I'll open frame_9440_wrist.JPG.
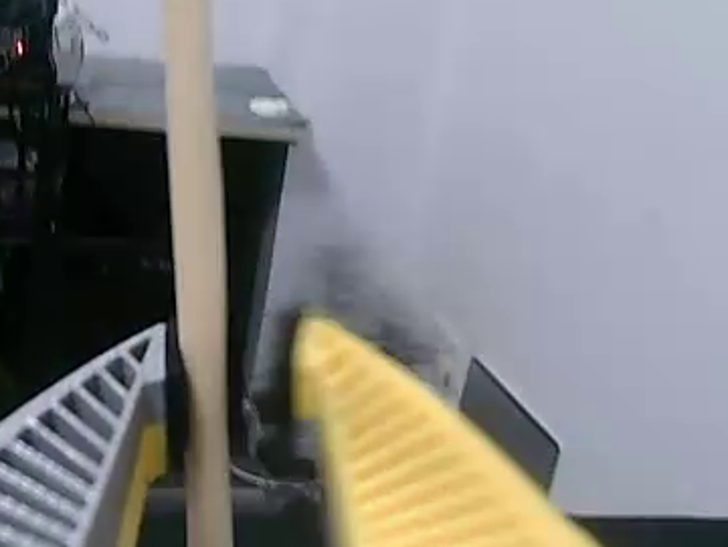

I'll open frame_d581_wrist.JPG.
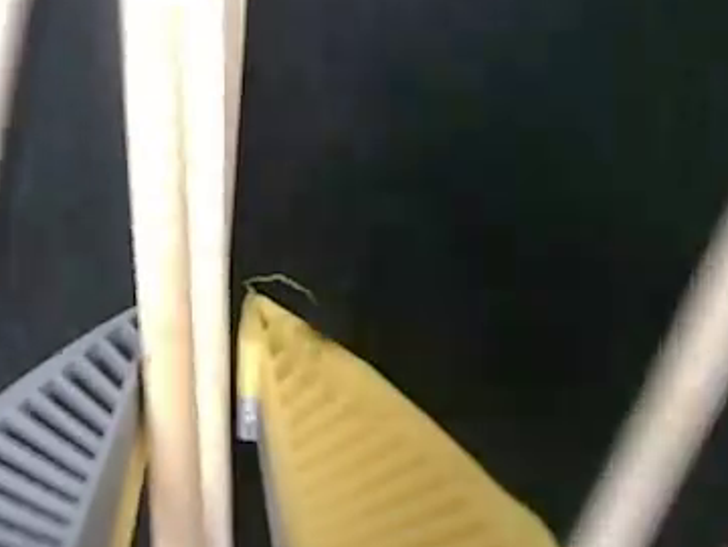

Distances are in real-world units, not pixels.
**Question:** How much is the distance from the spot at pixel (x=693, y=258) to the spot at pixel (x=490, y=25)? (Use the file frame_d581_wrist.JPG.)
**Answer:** Just about 4 cm.

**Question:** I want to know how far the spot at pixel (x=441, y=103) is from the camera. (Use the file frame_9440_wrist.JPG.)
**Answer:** I'd estimate 173 cm.

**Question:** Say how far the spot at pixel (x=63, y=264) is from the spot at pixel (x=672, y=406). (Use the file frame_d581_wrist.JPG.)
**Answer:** That's roughly 8 cm.

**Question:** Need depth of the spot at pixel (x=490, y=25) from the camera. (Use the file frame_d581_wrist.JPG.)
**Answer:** Approximately 11 cm.

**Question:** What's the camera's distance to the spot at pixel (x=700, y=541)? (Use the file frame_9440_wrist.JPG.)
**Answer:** 57 cm or so.

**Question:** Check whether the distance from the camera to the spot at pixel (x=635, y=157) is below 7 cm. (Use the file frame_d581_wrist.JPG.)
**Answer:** No.

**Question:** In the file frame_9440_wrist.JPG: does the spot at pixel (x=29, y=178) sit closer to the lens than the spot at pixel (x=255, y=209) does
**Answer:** Yes.

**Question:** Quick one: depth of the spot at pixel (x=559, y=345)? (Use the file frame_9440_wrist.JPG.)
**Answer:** I'd estimate 137 cm.

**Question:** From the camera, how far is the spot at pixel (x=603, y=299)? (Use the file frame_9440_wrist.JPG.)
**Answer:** Estimated at 129 cm.

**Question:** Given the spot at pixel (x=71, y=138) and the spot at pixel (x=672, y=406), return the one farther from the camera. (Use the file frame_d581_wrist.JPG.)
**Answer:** My answer is the spot at pixel (x=672, y=406).

